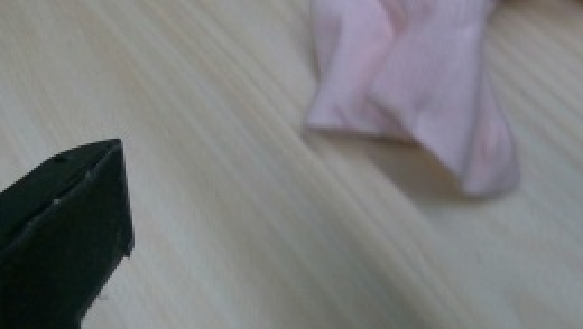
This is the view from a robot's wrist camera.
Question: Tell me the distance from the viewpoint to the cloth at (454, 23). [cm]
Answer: 15.3 cm.

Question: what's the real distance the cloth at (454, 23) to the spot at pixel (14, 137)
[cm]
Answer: 16.9 cm.

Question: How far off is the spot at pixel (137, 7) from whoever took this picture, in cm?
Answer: 20.7 cm.

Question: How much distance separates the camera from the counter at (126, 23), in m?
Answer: 0.205 m.

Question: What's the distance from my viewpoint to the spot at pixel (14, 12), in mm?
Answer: 213 mm.

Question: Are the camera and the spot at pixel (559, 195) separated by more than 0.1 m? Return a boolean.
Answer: True

